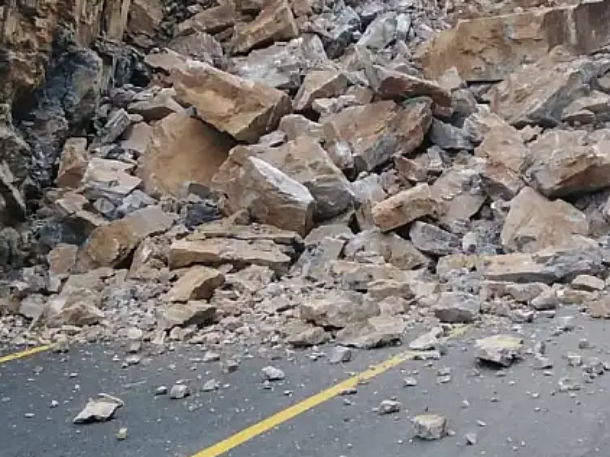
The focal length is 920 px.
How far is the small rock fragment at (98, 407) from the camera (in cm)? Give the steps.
Endpoints: (72, 421), (124, 403)
Actual span ≈ 32.4 cm
Span in pixels = √((124 − 72)² + (421 − 403)²) = 55 px
Distance from the camera = focal length × actual span ÷ span in pixels = 920 × 32.4 ÷ 55 = 542.0 cm
